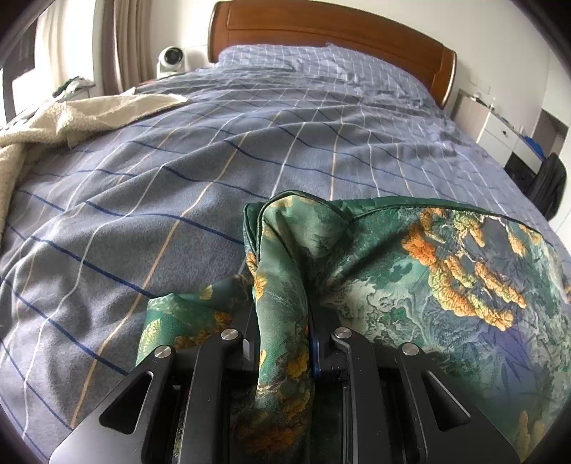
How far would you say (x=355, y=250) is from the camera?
0.401 ft

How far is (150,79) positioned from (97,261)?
214.8cm

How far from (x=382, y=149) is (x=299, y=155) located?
5.75 inches

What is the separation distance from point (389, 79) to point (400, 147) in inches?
38.63

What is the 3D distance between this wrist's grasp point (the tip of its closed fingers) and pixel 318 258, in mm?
32

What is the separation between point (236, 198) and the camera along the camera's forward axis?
157mm

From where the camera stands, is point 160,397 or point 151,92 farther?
point 151,92

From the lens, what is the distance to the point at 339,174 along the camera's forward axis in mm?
208

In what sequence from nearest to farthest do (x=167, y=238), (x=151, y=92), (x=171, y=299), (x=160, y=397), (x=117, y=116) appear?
(x=160, y=397)
(x=171, y=299)
(x=167, y=238)
(x=117, y=116)
(x=151, y=92)

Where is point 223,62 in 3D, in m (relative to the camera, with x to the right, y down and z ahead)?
(-0.345, -0.997, 0.939)

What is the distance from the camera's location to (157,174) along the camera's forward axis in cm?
15.5

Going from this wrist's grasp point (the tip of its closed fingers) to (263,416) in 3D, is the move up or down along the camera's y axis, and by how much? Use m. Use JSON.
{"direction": "down", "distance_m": 0.025}

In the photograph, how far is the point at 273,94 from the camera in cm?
41.0

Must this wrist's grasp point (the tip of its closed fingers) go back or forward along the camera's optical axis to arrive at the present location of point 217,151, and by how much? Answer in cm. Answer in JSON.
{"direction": "forward", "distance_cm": 5.5}

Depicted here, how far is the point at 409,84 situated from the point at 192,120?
125.6 centimetres

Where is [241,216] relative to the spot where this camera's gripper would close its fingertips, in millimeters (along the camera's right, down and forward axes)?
(-29, -48, 17)

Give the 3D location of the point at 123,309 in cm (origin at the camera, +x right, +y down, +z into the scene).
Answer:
(-8.5, 3.9, 9.0)

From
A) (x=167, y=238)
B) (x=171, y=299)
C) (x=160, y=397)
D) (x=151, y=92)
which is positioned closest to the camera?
(x=160, y=397)

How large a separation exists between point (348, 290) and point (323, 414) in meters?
0.07

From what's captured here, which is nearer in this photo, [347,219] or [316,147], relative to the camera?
[347,219]

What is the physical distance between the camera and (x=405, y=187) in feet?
0.73

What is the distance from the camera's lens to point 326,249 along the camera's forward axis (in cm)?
11.9

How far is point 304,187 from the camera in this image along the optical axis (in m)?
0.18

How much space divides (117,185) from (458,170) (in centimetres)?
51.5

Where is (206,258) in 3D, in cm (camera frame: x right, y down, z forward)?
(-4.5, 1.3, 12.2)

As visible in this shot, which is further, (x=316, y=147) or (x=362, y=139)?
(x=362, y=139)

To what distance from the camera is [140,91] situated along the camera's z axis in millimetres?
382
